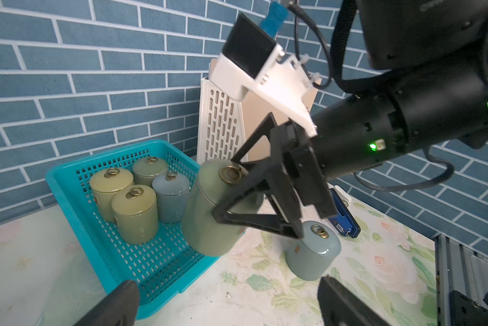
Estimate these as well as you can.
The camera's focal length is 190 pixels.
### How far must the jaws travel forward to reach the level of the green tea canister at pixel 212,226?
around 3.2 inches

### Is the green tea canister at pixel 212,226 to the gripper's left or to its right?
left

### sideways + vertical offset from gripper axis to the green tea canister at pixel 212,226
left 0.6 inches, down 1.6 inches

